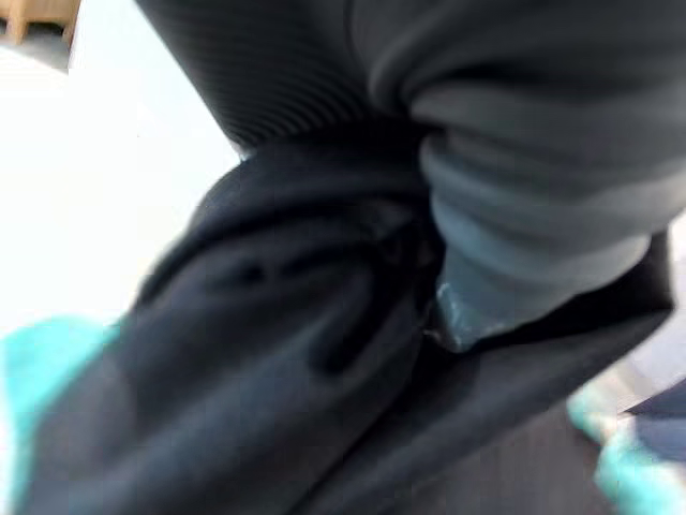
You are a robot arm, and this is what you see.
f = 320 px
Which would the camera see as farther away: point (437, 229) or point (573, 219)?
=> Point (437, 229)
Give the depth of point (509, 408) relative to the camera.
=> 3.7 inches
Estimate the real-world distance between point (504, 193) and point (509, 408).
=> 2.5 inches
